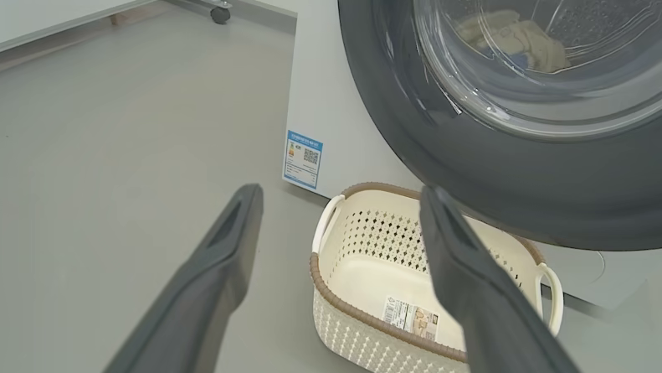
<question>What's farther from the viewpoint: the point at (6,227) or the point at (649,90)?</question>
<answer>the point at (6,227)</answer>
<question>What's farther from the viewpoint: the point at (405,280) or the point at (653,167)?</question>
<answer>the point at (405,280)</answer>
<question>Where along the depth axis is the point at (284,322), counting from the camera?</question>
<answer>22.9 inches</answer>
